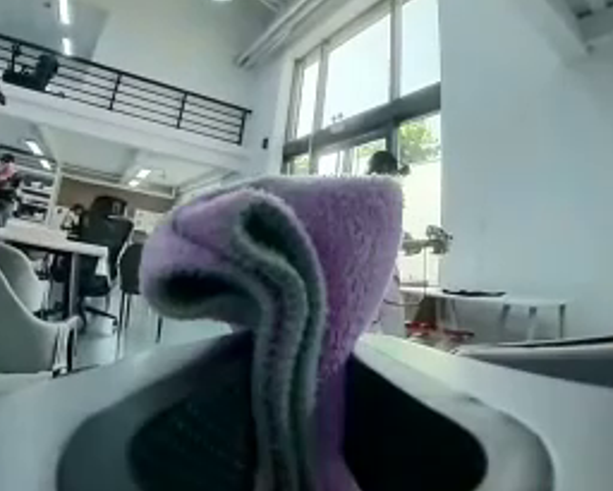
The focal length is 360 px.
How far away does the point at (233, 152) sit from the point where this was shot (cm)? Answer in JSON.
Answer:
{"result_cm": 660}
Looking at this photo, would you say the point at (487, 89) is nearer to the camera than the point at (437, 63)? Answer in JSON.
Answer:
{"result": true}
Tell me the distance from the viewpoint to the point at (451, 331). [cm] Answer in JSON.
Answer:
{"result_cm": 241}
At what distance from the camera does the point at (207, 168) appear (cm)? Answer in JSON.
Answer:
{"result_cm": 670}
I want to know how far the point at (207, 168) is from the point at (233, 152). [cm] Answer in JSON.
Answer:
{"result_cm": 62}
